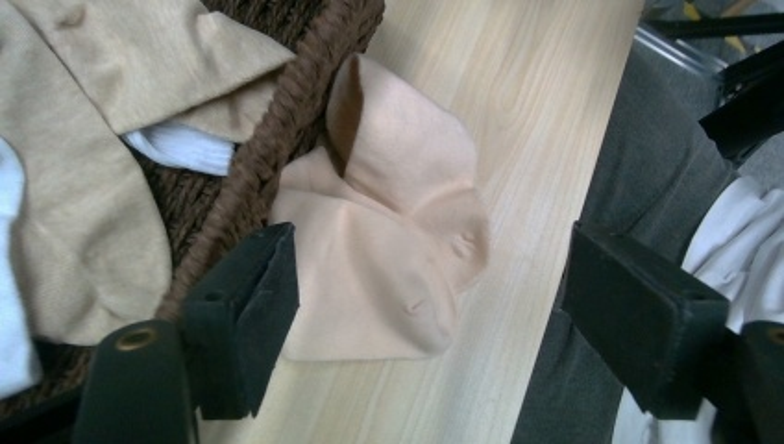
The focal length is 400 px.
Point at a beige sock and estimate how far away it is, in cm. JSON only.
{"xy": [91, 254], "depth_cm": 17.6}
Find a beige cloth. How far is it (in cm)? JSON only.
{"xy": [391, 221], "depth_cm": 22.6}
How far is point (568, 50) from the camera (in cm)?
27.7
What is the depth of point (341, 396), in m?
0.206
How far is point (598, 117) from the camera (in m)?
0.274
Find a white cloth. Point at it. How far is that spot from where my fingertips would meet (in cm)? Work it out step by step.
Where the fingertips would meet: pixel (426, 248), depth ≈ 11.4 cm
White cloth: pixel (180, 147), depth ≈ 18.7 cm
Forward = object depth - fingertip depth = 18.7 - 11.4 = 7.3 cm
Right of the fingertips ≈ -10.9 cm
Down from the fingertips ≈ -4.3 cm
Total distance = √(forward² + right² + down²) = √(7.3² + (-10.9)² + (-4.3)²) = 13.8 cm
